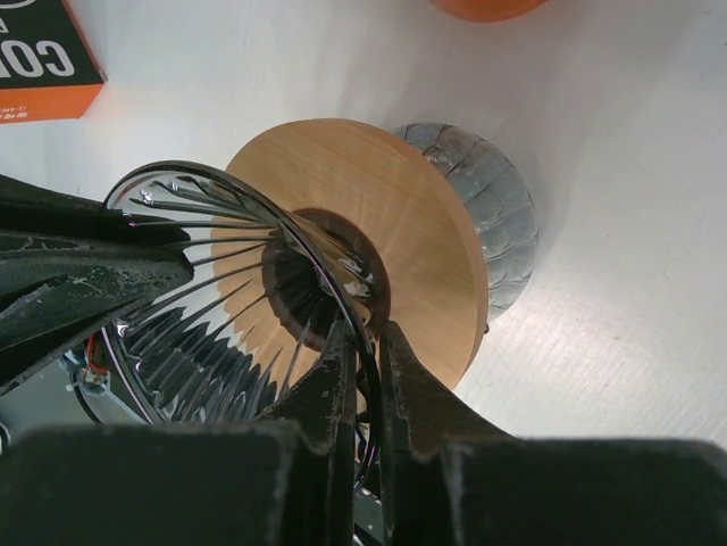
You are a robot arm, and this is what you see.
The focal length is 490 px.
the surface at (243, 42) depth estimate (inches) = 12
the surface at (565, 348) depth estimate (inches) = 10
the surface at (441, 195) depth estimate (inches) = 6
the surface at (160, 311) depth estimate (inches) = 7
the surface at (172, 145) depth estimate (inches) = 14
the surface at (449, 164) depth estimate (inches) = 9
